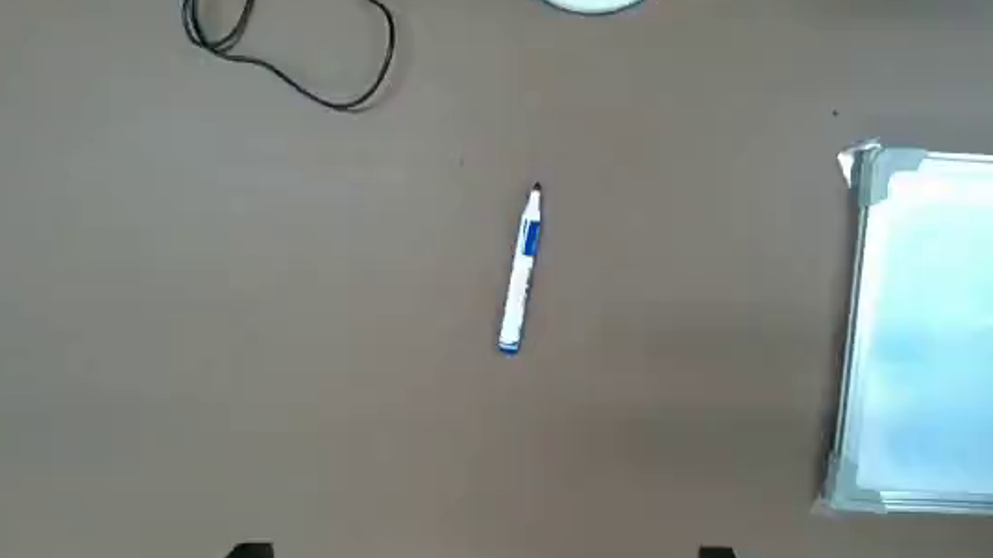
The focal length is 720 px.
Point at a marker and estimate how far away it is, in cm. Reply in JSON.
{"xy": [531, 220], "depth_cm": 56.2}
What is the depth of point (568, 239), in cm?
57.3
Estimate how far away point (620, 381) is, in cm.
58.6
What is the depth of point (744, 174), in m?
0.570
